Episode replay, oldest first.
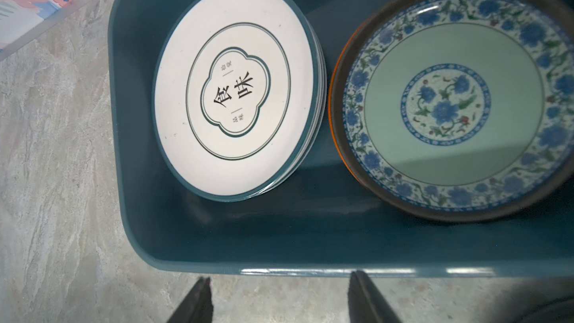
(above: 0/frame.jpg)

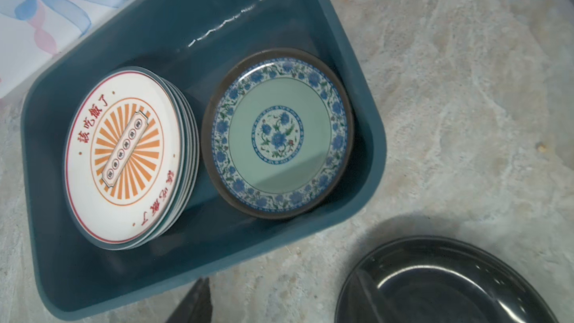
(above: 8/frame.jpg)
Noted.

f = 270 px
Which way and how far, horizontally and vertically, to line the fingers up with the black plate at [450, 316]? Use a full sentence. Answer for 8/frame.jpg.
Lining the jaws up with the black plate at [450, 316] requires a translation of 131 mm right and 116 mm down.
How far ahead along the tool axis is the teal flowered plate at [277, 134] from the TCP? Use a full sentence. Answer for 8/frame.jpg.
Along the tool axis, the teal flowered plate at [277, 134] sits beyond the tool tip by 175 mm.
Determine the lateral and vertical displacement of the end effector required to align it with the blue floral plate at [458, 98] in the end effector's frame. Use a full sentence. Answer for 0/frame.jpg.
Aligning the claw with the blue floral plate at [458, 98] in the gripper frame takes 124 mm right and 31 mm up.
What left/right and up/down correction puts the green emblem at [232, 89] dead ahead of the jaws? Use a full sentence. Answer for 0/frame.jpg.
The lateral and vertical move bringing the gripper in line with the green emblem at [232, 89] is 44 mm left and 19 mm up.
